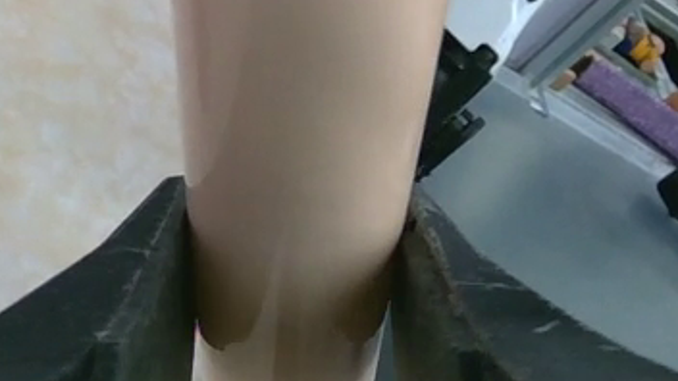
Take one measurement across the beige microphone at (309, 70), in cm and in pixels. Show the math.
Physical size ≈ 3.0 cm
Opposite edges: (180, 79), (434, 63)
Size in the image = √((434 − 180)² + (79 − 63)²) = 255 px
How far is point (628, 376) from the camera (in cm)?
6.8
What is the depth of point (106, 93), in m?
0.511
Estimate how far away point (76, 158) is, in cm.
46.4
